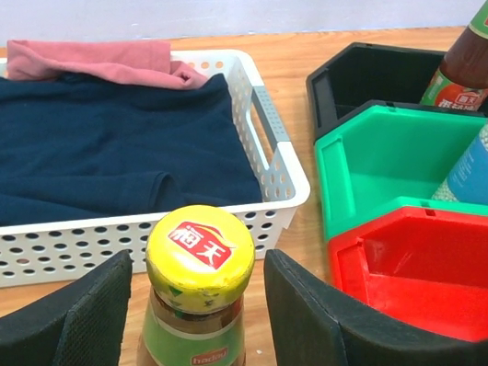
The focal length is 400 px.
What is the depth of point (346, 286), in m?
0.287
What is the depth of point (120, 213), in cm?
26.5
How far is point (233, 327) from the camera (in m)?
0.139
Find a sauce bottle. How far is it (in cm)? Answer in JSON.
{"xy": [201, 242], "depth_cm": 11.8}
